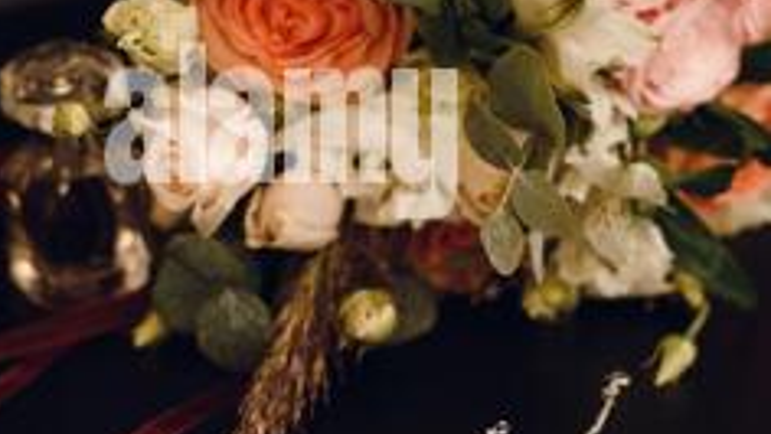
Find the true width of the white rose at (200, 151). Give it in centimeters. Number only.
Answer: 4.5
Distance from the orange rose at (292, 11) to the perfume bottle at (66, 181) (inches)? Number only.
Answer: 4.7
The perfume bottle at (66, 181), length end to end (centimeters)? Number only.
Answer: 8.5
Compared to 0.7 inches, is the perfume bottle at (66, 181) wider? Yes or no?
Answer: Yes
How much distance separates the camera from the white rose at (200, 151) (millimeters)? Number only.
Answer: 1022
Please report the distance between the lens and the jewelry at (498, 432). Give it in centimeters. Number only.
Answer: 103.4
